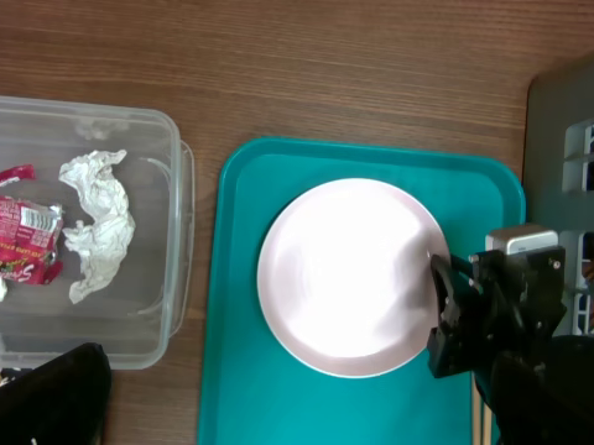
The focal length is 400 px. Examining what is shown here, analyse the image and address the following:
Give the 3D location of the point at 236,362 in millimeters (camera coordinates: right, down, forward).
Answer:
(-58, 135, 387)

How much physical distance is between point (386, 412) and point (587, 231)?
0.806 ft

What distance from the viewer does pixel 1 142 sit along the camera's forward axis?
1.206 feet

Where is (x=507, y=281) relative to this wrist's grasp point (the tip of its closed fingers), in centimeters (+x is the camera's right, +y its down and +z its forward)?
(14.4, 0.6, 17.6)

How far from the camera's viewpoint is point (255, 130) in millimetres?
398

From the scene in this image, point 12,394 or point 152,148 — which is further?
point 152,148

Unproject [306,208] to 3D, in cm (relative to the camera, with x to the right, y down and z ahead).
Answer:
(0.9, -1.4, 38.3)

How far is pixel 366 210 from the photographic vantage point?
393 millimetres

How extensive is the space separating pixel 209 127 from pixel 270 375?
0.248 m

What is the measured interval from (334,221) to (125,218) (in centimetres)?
19.3

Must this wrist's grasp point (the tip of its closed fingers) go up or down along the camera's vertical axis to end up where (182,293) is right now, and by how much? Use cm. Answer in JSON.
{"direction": "down", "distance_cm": 3.4}

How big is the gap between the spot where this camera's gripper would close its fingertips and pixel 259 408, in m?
0.328

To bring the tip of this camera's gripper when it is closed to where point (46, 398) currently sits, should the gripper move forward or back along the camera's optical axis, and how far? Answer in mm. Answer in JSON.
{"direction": "back", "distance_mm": 22}

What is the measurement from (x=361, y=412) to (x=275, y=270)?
0.166m

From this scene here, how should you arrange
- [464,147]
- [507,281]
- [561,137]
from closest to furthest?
[507,281] → [561,137] → [464,147]

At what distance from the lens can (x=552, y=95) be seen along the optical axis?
38.3cm

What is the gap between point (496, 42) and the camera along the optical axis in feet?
1.373

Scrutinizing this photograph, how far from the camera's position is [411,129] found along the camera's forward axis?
1.342 feet

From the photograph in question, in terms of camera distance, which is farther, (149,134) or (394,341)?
(394,341)

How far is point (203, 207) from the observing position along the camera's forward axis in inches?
15.41

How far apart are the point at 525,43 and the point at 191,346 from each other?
0.464 m

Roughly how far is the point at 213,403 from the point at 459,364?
227mm

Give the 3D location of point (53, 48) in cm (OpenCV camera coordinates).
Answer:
(-23.4, -16.8, 38.7)

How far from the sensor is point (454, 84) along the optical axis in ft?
1.357

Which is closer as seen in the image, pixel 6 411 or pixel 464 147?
pixel 6 411

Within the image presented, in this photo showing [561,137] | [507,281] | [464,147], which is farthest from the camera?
[464,147]

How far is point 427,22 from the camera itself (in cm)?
41.4
